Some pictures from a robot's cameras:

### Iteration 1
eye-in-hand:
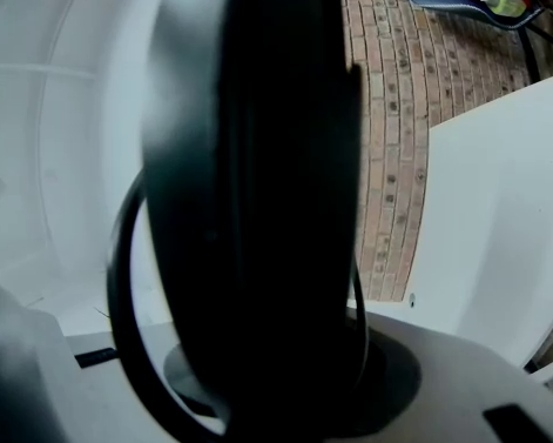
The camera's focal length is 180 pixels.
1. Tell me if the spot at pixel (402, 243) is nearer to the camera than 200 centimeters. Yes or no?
Yes.
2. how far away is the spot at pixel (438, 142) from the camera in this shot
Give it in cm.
55.8 centimeters.

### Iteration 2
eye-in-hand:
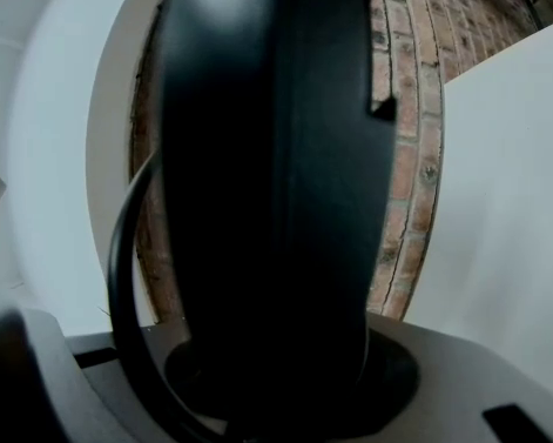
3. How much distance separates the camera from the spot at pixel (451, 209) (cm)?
29.1 centimeters.
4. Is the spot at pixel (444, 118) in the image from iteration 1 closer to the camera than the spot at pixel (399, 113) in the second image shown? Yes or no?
No.
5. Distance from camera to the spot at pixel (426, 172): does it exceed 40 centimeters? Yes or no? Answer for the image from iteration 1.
Yes.
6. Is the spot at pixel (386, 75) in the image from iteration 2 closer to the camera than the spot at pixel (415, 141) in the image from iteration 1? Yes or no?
Yes.
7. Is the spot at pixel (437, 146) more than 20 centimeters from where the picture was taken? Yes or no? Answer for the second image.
Yes.
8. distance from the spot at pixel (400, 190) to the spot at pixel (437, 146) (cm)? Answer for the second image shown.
14.7 centimeters.
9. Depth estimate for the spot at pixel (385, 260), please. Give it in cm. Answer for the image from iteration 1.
88.4 centimeters.
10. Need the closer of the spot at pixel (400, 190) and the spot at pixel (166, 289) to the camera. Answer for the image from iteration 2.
The spot at pixel (400, 190).
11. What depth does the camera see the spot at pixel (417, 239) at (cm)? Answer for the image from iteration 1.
78.8 centimeters.
